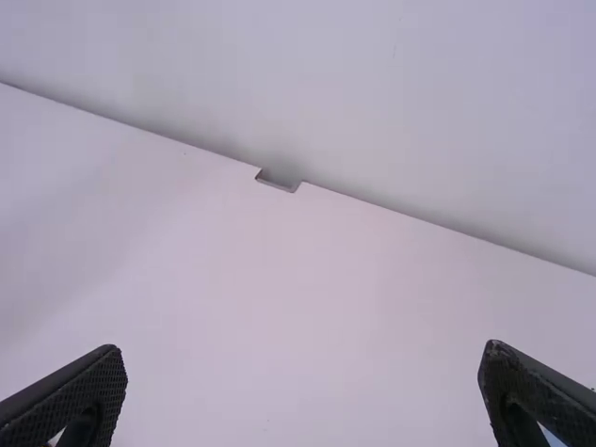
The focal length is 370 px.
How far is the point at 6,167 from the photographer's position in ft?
1.700

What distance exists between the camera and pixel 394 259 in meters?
0.456

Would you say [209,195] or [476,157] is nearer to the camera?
[476,157]

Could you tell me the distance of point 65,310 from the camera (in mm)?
374

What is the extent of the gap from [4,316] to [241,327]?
0.777ft

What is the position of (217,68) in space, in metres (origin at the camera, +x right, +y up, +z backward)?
(-0.109, 0.211, -0.501)

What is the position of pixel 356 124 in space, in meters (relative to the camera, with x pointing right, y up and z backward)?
(0.075, 0.127, -0.476)

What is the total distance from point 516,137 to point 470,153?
0.166 feet

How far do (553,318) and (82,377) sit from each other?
1.575 ft

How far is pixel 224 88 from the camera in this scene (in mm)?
520

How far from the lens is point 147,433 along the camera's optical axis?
30.3cm

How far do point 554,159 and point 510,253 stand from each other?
0.132 meters

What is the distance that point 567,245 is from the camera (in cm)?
46.8

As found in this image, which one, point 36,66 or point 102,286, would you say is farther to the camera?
point 36,66

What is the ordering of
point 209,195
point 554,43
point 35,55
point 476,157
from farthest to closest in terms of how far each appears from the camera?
point 35,55
point 209,195
point 476,157
point 554,43

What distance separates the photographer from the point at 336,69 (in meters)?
0.438

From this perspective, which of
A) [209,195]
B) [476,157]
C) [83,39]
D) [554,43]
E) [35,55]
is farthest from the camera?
[35,55]

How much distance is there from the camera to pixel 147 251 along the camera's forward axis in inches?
17.10

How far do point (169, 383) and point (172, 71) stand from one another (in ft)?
1.388

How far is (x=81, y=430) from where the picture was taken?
0.081 m

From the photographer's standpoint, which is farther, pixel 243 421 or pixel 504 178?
pixel 504 178

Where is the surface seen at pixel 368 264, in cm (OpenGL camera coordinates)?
(8.5, -5.0, -44.7)

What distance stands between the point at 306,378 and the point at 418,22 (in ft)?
1.208
